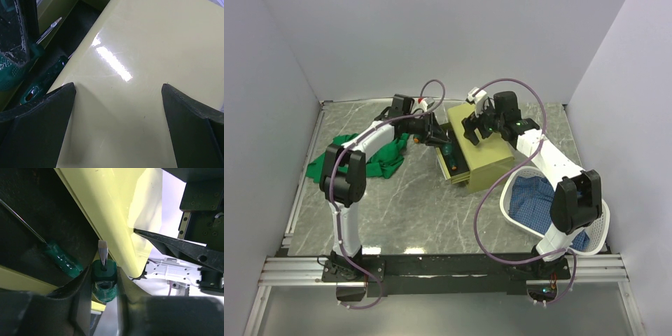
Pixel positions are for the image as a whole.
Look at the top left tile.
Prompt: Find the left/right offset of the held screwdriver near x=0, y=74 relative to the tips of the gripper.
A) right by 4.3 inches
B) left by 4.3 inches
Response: B

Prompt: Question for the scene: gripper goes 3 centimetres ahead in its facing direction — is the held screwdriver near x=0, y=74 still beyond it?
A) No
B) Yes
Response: A

